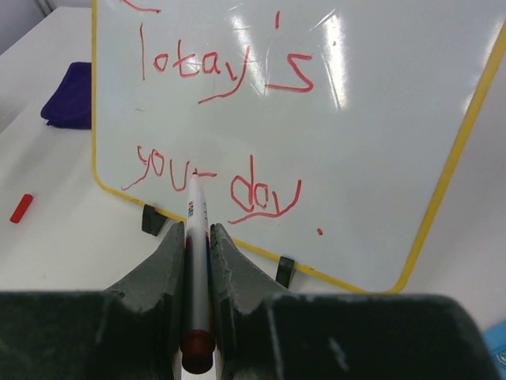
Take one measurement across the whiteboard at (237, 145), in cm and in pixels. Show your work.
Real span ≈ 35.2 cm
Edge pixels: (93, 145), (463, 145)
Span in the image = 463 − 93 = 370 px
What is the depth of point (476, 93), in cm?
21.1
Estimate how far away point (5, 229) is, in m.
0.449
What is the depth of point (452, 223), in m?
0.327
